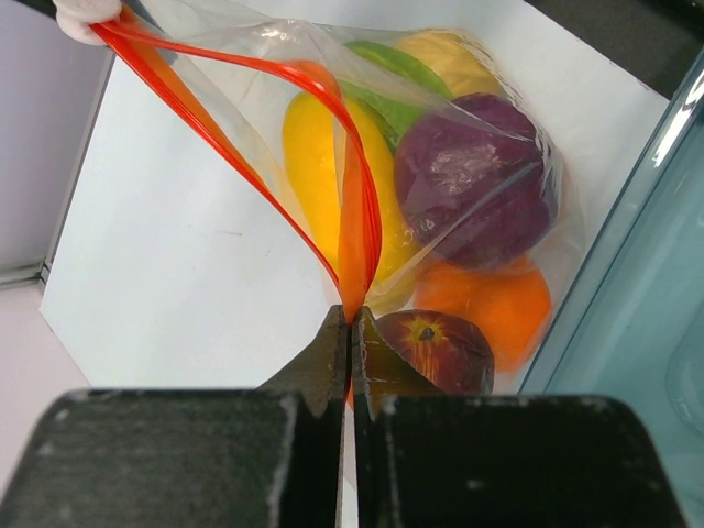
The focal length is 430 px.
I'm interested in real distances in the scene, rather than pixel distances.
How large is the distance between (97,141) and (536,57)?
1.657 ft

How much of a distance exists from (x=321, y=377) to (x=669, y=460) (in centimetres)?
31.3

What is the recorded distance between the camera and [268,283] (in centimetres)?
43.4

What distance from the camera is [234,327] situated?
468 millimetres

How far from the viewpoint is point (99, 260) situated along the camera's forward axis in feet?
1.874

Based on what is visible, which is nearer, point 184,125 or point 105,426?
point 105,426

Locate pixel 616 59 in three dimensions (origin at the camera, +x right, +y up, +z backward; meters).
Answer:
(0.164, 0.131, -0.267)

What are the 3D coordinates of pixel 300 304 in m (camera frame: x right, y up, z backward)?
(-0.053, -0.036, -0.418)

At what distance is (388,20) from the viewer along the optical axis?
0.331 meters

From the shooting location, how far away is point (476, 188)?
20.9 cm

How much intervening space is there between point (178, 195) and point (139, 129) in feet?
0.312

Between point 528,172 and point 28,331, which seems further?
point 28,331

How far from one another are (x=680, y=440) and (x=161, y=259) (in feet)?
1.690

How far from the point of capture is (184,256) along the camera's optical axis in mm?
489

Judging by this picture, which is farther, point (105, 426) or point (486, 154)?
point (486, 154)

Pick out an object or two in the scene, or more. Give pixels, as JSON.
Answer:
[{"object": "red zipper", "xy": [220, 143]}]

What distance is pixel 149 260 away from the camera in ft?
1.708

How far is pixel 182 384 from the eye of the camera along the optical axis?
532 mm
